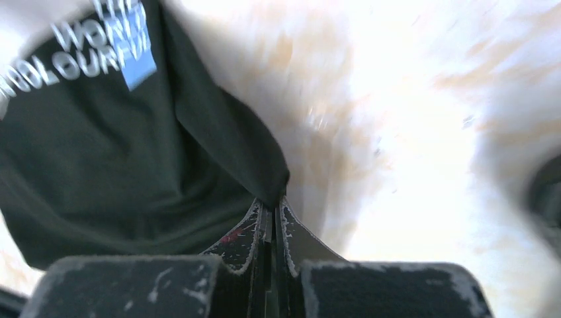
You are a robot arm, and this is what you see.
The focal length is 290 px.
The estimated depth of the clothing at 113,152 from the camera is 205 mm.
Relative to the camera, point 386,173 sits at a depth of 180 mm.
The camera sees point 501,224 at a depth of 166 mm.
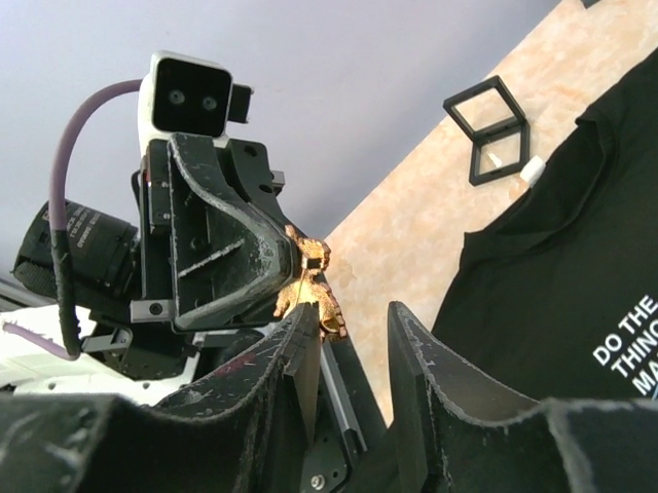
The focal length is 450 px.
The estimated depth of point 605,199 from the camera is 379 mm.
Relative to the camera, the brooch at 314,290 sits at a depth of 153 mm.
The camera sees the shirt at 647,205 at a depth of 351 mm.
